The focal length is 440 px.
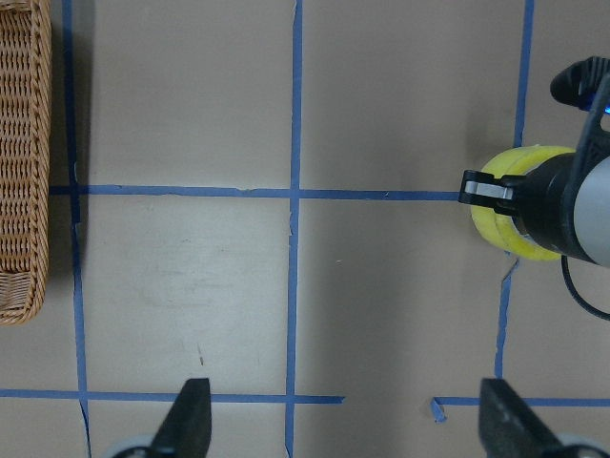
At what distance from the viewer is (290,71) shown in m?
0.465

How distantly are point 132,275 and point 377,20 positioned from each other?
381mm

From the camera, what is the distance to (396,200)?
0.484 m

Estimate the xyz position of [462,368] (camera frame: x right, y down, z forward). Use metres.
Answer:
(0.179, 0.159, 0.509)

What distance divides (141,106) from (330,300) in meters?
0.292

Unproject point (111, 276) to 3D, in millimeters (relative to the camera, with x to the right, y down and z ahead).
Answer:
(-218, 50, 492)

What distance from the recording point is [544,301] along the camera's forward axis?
0.500m

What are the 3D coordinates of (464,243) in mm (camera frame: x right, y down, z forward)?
(174, 14, 490)

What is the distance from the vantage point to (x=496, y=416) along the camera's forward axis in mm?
132

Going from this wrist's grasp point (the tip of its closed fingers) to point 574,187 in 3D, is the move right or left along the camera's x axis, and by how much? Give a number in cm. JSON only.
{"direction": "right", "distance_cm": 15.2}

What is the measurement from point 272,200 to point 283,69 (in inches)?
5.47

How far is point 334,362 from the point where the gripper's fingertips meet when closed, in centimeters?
35.9

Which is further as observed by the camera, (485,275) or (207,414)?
(485,275)

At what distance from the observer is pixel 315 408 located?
51.3 cm

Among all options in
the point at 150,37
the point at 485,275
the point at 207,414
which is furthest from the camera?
the point at 485,275

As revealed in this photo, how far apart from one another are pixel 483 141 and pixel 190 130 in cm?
31.5

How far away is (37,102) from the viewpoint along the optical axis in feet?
1.335

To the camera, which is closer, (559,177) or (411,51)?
(559,177)

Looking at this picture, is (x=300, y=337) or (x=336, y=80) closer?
(x=336, y=80)

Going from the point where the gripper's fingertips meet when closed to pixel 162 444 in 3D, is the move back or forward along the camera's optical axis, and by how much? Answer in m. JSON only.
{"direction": "back", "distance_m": 0.050}

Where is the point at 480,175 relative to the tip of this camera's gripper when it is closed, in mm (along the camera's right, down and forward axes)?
(126, -102, 193)

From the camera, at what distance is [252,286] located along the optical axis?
494 mm

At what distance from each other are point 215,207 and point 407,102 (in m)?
0.235

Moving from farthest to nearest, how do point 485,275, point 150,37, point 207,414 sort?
point 485,275 > point 150,37 > point 207,414

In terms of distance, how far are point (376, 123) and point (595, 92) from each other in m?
0.225

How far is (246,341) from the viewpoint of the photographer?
0.502 meters

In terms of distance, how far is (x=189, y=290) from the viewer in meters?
0.494
